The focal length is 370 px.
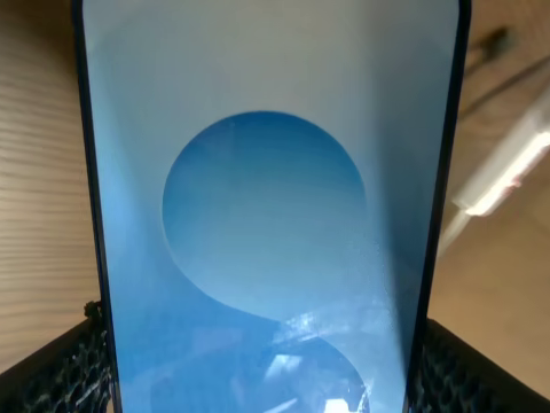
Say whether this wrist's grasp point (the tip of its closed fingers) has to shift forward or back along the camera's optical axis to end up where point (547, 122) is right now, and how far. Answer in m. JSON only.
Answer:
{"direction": "forward", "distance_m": 0.263}

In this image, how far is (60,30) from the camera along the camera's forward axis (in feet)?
0.330

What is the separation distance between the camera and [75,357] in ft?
0.245

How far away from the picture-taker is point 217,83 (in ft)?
0.230

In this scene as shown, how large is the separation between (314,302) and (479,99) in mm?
282

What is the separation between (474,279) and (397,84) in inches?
33.63

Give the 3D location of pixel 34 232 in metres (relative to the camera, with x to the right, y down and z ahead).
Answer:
(-0.091, 0.010, 0.138)

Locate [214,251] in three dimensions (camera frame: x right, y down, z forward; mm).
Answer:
(-13, 9, 77)

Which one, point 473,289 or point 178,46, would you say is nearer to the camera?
point 178,46

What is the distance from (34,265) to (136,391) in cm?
9.4

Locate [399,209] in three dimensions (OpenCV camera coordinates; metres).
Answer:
(0.026, 0.001, 0.078)

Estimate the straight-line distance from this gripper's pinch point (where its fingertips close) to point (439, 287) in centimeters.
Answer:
77.1

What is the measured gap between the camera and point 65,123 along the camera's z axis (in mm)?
118

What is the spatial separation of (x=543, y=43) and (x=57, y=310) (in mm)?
381

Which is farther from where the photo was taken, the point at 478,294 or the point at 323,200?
the point at 478,294

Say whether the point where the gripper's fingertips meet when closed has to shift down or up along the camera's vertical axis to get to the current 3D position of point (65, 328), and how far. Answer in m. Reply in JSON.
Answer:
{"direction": "down", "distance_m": 0.028}

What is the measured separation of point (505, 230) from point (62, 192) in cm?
84.1

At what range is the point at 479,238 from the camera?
69.3 centimetres

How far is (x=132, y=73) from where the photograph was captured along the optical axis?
69mm

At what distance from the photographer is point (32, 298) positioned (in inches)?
6.21

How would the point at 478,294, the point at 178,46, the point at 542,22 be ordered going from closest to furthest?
the point at 178,46
the point at 542,22
the point at 478,294

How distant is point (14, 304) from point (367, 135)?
0.532 feet

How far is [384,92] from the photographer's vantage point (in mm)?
72

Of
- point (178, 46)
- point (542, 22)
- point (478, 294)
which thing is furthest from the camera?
point (478, 294)

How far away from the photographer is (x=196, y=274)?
0.078 meters

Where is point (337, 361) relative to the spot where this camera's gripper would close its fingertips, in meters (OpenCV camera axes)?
(0.018, 0.001, -0.011)

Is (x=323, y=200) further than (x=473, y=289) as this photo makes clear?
No
